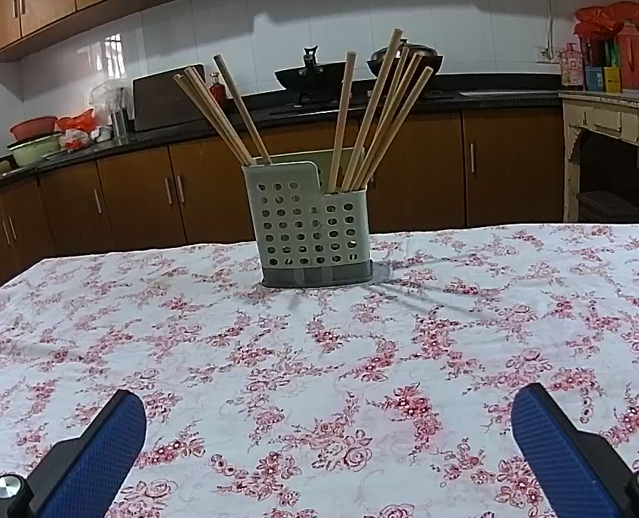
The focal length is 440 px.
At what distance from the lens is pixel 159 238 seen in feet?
5.903

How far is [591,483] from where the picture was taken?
6.6 cm

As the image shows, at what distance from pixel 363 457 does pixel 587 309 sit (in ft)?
0.878

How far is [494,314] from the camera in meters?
0.387

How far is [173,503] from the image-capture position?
229 mm

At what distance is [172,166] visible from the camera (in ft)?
5.482

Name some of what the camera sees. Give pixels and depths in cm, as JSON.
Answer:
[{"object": "grey-green perforated utensil holder", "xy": [308, 229], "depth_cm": 47.2}]

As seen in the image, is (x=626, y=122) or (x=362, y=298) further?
(x=626, y=122)

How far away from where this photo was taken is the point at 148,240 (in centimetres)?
181.0

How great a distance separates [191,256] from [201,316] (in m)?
0.203

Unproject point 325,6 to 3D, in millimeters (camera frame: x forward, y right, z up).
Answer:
(1871, 21, 1214)

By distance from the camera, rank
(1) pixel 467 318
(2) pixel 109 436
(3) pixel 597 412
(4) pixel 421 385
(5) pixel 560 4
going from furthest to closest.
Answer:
1. (5) pixel 560 4
2. (1) pixel 467 318
3. (4) pixel 421 385
4. (3) pixel 597 412
5. (2) pixel 109 436

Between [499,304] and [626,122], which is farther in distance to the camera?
[626,122]

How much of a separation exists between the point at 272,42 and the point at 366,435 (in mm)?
2077

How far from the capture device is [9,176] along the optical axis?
1.588 meters

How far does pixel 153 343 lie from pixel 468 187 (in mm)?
1408

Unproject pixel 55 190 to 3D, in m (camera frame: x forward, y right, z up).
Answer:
(1.771, -1.226, 0.321)

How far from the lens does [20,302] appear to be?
54.5 cm
